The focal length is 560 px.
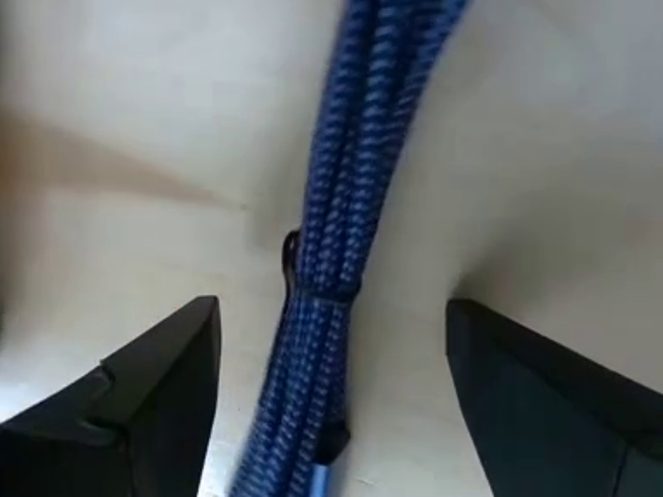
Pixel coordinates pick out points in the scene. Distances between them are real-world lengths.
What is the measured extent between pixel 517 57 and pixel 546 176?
20mm

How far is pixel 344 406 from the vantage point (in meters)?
0.116

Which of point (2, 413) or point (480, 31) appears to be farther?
point (2, 413)

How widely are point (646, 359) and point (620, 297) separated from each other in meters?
0.012

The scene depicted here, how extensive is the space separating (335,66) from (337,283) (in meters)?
0.039

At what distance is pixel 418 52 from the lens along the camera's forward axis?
0.297 feet

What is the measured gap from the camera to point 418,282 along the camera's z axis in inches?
4.09

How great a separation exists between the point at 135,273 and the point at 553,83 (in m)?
0.087

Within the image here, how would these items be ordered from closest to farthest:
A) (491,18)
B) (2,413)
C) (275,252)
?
1. (491,18)
2. (275,252)
3. (2,413)

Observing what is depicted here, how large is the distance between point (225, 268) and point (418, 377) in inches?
1.71

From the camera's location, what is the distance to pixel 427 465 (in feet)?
0.382

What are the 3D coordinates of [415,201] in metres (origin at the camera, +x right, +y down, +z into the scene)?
(0.015, -0.008, 0.099)

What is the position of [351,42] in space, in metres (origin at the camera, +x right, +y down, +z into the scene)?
(0.003, -0.034, 0.090)

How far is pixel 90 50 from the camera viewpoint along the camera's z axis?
103 millimetres

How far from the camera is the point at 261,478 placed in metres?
0.119

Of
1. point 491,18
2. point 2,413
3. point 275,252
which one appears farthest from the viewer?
point 2,413

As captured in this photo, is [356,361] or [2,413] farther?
[2,413]

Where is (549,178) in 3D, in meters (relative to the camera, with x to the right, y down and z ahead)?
(0.035, -0.011, 0.093)

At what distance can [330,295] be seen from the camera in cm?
10.4

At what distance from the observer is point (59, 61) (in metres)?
0.105

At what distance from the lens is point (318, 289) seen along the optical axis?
0.341ft

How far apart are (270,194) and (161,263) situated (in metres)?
0.029
